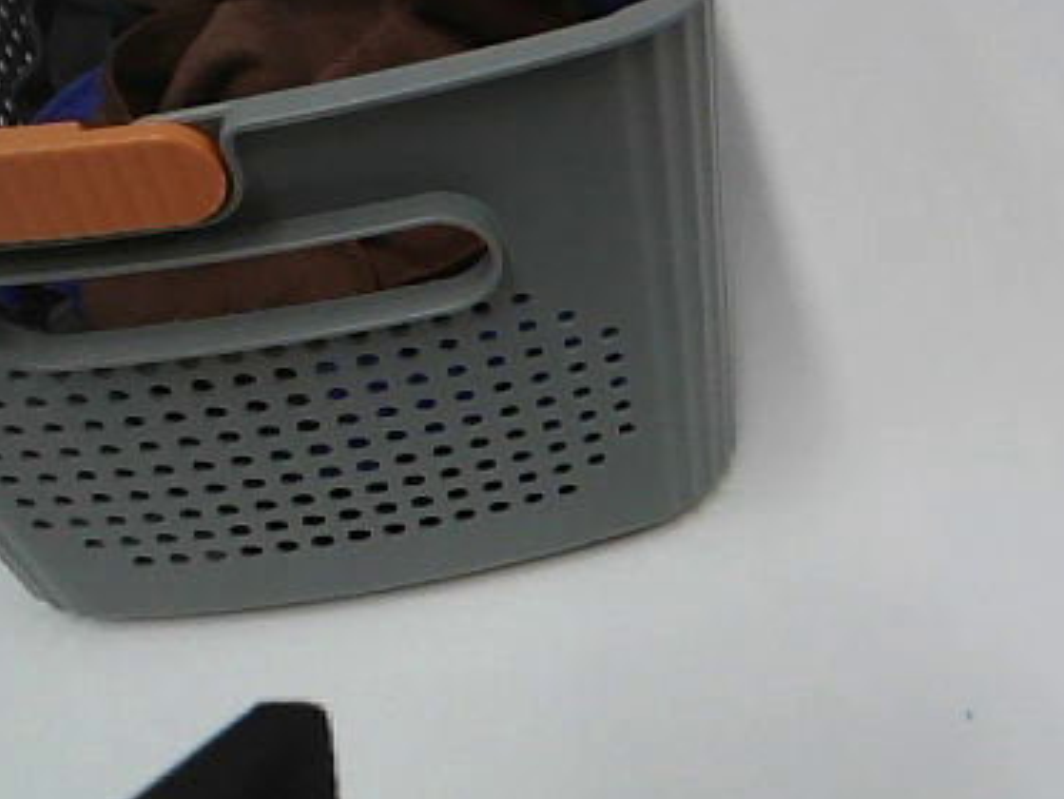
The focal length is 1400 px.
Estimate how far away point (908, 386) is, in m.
0.49
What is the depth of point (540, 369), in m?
0.37
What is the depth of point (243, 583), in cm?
41.7
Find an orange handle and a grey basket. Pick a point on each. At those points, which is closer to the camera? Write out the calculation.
Orange handle: at (38, 184), depth ≈ 28.5 cm
Grey basket: at (526, 406), depth ≈ 38.0 cm
Depths: 28.5 < 38.0
Answer: orange handle
